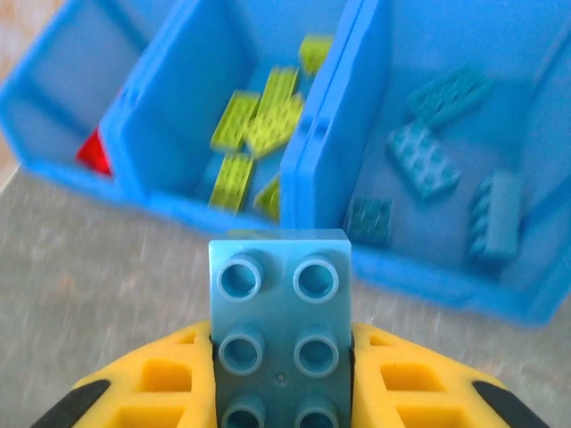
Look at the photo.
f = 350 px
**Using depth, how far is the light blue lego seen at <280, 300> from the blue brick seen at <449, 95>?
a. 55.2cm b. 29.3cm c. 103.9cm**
b

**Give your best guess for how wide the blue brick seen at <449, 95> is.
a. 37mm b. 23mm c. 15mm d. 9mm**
a

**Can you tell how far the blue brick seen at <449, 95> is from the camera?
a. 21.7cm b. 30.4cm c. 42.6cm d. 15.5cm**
b

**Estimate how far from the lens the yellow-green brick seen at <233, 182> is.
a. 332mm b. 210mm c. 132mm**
a

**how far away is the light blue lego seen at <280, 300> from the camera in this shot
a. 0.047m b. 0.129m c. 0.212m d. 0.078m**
d

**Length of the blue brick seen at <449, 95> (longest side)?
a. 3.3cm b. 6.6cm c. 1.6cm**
b

